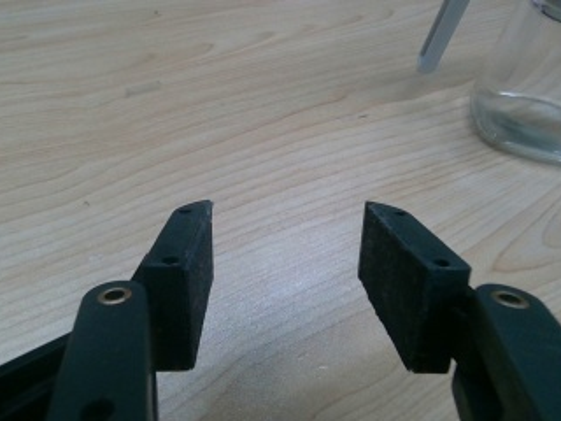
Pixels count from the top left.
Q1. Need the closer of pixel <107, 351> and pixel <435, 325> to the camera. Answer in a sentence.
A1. Between pixel <435, 325> and pixel <107, 351>, the nearer to the camera turns out to be pixel <107, 351>.

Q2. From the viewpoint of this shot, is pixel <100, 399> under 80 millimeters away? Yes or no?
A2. yes

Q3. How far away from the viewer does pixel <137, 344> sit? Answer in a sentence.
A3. The distance from the camera to pixel <137, 344> comes out to 57 millimeters.

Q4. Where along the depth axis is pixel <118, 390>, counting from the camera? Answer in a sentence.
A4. The distance between the lens and pixel <118, 390> is 49 millimeters.

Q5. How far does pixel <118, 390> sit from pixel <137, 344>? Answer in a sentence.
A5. From pixel <137, 344> to pixel <118, 390> it is 9 millimeters.

